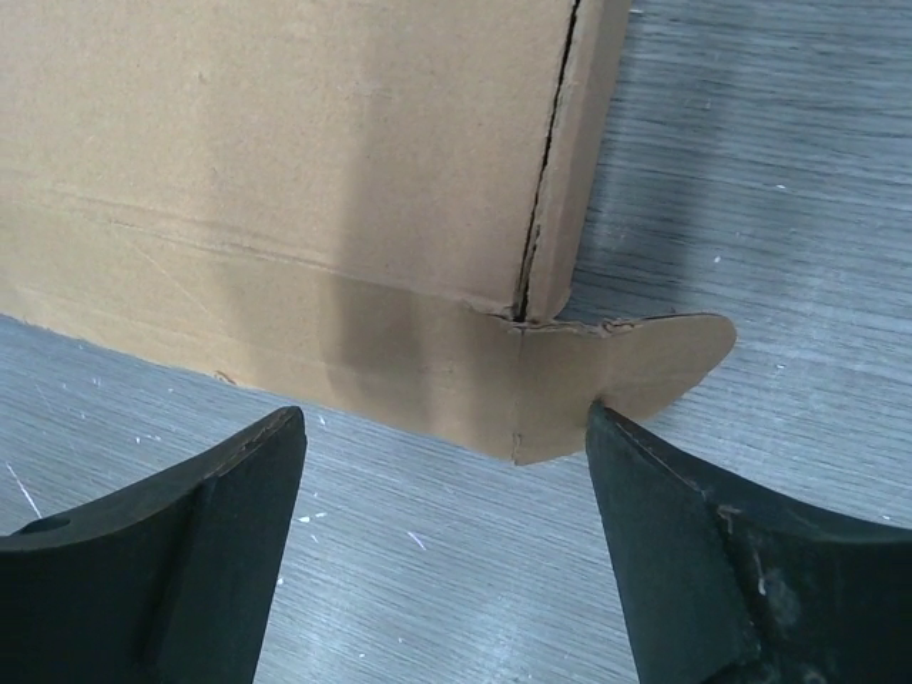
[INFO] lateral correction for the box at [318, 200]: Left
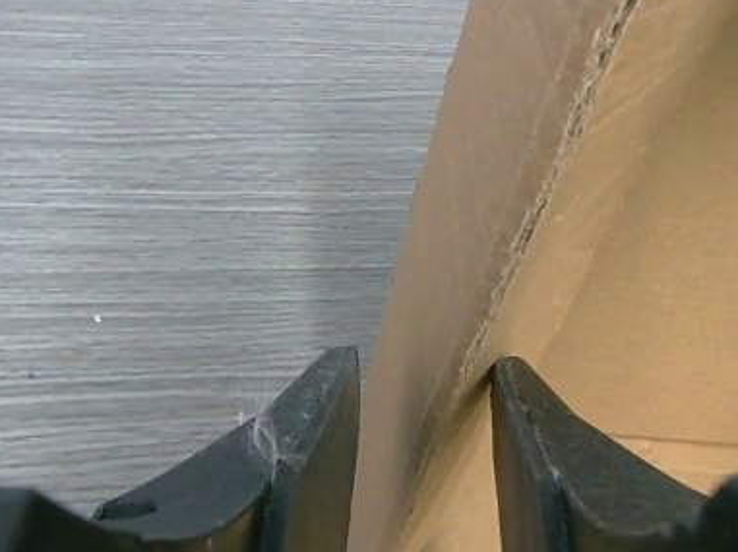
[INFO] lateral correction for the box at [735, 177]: Right
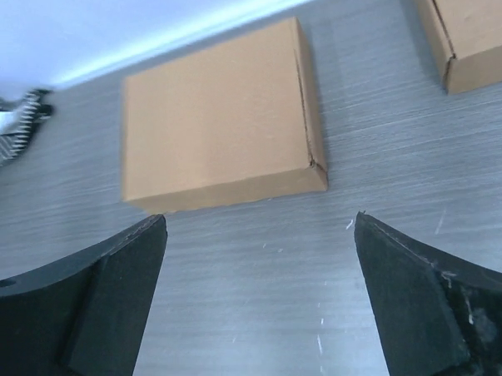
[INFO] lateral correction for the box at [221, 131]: Left
